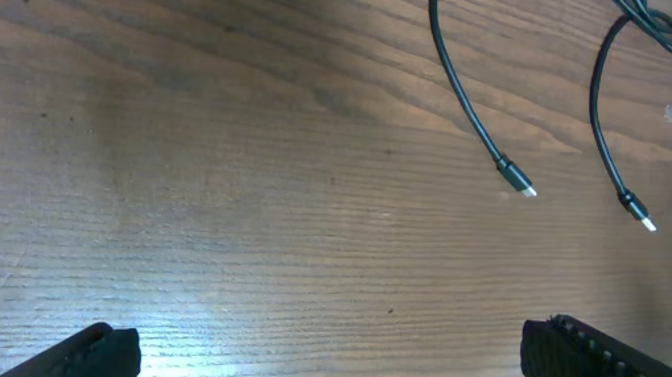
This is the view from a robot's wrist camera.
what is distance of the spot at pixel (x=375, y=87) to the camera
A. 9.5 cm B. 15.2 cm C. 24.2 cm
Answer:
C
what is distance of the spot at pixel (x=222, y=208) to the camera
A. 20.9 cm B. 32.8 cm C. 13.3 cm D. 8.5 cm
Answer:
A
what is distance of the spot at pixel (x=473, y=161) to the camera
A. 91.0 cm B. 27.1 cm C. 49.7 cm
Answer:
B
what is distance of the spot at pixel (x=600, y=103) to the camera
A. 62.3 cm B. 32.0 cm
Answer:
B
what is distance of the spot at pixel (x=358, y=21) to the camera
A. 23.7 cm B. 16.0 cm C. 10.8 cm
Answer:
A
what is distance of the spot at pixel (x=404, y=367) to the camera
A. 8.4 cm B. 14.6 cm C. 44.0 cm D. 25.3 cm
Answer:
D
